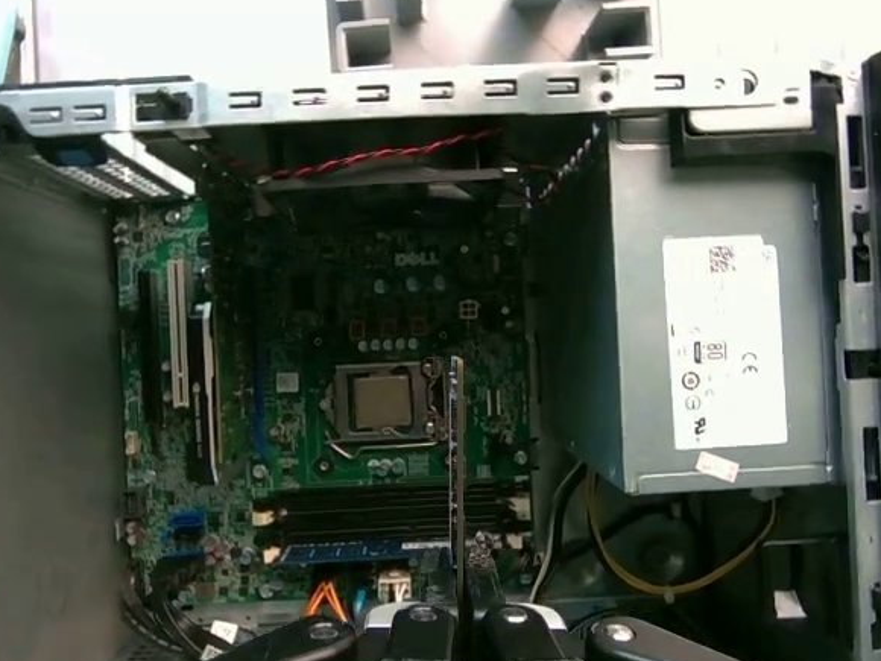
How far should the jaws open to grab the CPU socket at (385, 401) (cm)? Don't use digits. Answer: five centimetres
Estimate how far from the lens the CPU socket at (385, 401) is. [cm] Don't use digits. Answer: thirty-six centimetres
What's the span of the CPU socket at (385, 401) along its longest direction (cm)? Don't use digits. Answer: six centimetres
